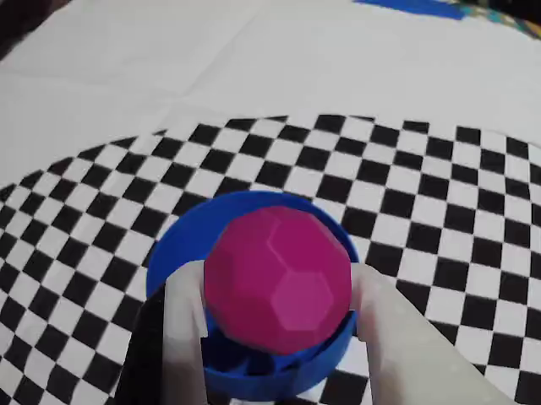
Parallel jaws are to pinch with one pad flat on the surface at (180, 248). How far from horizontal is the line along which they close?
~5 deg
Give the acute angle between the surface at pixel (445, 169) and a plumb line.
~90 deg
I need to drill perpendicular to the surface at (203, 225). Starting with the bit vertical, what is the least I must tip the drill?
~86 deg
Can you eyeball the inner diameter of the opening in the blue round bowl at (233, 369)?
~10.0 cm
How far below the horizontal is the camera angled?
~51 deg
